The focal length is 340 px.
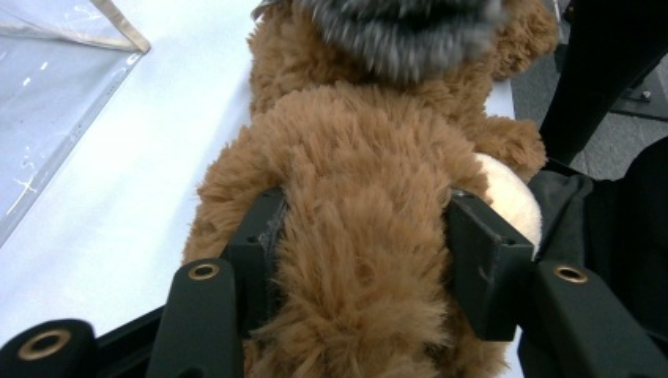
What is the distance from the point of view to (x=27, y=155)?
22.6 centimetres

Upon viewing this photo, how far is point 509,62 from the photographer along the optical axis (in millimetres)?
246

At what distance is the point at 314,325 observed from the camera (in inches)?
2.80

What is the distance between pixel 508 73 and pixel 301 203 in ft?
0.770

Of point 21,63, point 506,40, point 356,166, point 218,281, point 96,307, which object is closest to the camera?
point 218,281

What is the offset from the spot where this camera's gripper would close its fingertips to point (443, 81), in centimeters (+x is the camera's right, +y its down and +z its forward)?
(3.5, -5.1, 2.8)

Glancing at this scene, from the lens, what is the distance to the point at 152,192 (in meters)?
0.212

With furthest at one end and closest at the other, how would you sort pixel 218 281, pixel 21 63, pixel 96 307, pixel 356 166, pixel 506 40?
pixel 21 63
pixel 506 40
pixel 96 307
pixel 356 166
pixel 218 281

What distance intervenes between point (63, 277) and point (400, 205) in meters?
0.198

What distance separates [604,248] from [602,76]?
0.205 metres

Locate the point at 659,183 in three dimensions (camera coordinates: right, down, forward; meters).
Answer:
(0.260, -0.004, 0.269)

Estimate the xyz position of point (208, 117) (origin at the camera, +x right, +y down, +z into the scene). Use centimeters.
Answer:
(-8.8, -5.1, 24.3)

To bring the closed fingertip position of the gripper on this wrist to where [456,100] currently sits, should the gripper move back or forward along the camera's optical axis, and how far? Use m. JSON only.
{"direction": "forward", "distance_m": 0.034}

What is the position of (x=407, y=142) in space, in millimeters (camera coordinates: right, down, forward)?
(21, -13, 97)

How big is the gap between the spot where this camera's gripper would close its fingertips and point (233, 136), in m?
0.151

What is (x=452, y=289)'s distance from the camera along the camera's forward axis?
83mm

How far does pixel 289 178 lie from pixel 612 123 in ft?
4.377

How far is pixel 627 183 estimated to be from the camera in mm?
300

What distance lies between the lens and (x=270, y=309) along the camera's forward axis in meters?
0.073

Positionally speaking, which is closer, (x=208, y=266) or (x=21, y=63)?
(x=208, y=266)

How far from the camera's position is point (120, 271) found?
18.8cm

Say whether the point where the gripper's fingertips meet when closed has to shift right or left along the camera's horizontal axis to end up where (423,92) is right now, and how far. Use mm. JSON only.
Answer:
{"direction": "right", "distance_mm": 26}

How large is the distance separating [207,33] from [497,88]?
9.45 inches

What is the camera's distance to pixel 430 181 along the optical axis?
9.0 centimetres

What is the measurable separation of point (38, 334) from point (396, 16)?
0.380 ft
